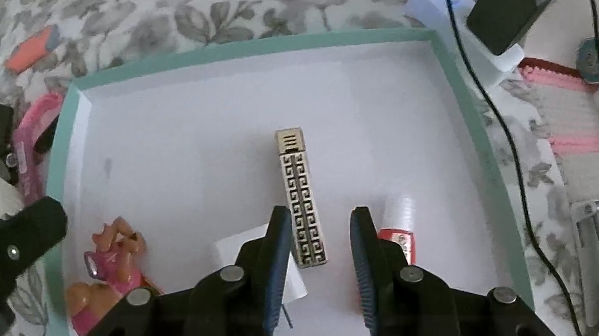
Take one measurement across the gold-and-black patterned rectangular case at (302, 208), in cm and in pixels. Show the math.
Actual span ≈ 8.1 cm
Edges: (289, 128), (313, 267)
Apparent span = √((313 - 289)² + (267 - 128)²) = 141 px
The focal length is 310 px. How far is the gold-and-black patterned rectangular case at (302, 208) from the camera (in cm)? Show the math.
Depth = focal length · actual span / apparent span = 310 · 8.1 / 141 = 17.8 cm
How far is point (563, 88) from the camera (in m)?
0.263
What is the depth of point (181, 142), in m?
0.201
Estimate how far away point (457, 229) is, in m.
0.182
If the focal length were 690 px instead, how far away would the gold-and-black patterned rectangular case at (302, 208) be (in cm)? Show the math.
Depth = focal length · actual span / apparent span = 690 · 8.1 / 141 = 39.6 cm
